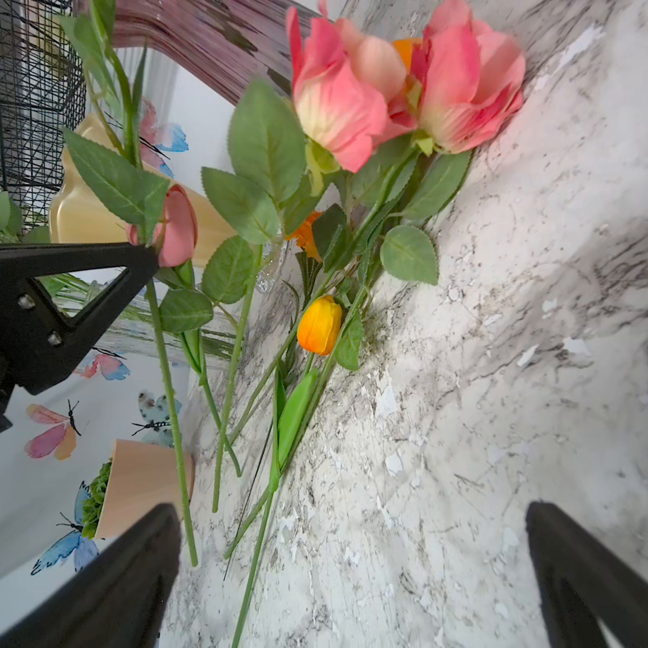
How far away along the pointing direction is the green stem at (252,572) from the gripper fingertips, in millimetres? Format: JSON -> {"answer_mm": 147}
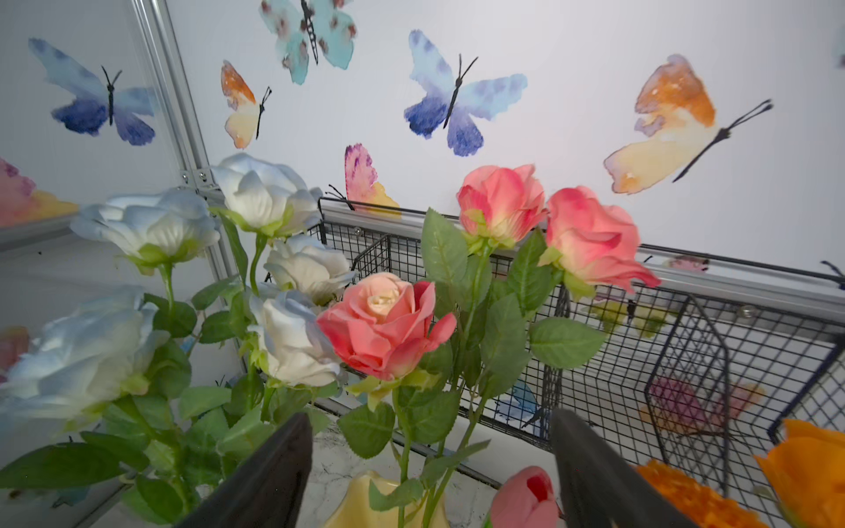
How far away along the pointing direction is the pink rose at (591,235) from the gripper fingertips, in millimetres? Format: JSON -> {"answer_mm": 123}
